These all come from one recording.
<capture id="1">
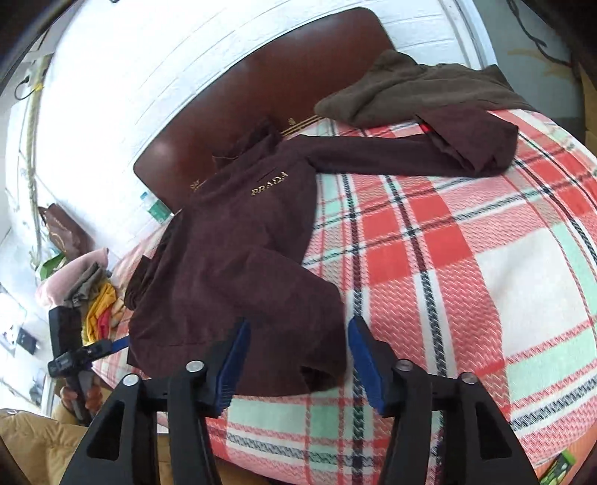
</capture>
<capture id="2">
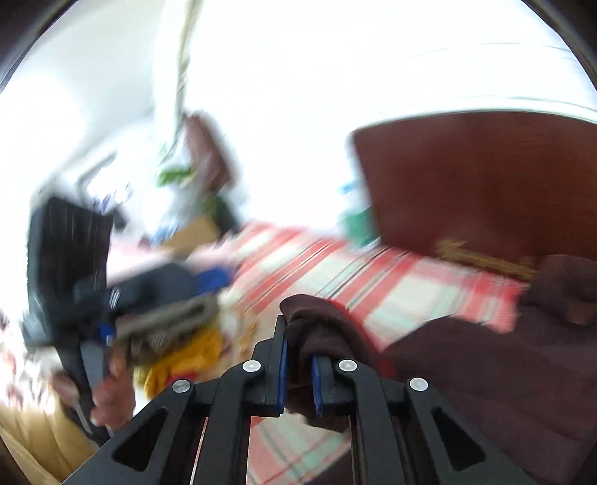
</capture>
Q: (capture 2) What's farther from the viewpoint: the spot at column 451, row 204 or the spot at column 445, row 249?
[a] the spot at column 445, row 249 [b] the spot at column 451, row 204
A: a
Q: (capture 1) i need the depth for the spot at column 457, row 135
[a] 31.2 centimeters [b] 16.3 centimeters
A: b
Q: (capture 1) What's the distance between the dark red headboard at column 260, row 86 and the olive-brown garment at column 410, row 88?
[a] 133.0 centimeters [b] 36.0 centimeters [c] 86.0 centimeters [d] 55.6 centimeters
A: b
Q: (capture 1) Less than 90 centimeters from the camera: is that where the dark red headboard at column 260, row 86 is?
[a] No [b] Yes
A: b
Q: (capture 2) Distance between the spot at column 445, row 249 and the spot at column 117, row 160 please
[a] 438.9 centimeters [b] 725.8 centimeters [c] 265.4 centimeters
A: c
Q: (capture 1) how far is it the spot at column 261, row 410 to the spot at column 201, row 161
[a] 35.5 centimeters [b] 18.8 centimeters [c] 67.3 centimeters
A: c
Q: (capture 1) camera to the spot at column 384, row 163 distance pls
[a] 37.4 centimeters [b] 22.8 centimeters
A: b
